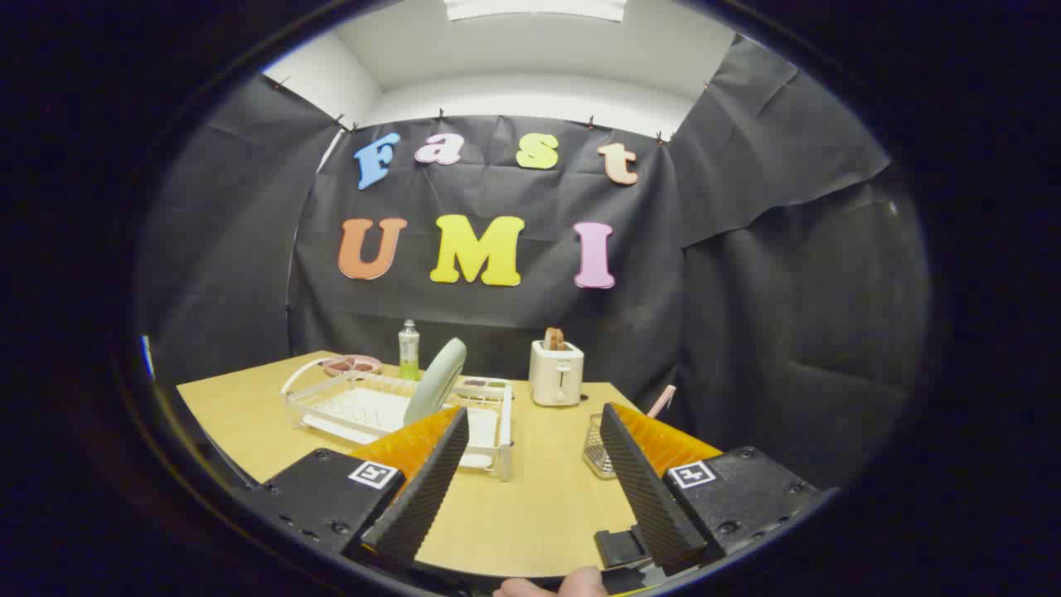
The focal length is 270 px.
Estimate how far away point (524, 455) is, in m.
0.370
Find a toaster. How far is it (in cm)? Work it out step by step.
Pixel: (556, 373)
Edges: (528, 372), (582, 375)
Size in the image = √((582 − 528)² + (375 − 372)²) = 54 px
Real size ≈ 13.9 cm
Depth = focal length × real size / size in the image = 270 × 13.9 / 54 = 69.5 cm
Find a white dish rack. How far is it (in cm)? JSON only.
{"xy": [331, 406], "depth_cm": 39.1}
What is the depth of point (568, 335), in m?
1.011
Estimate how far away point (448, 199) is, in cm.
96.0
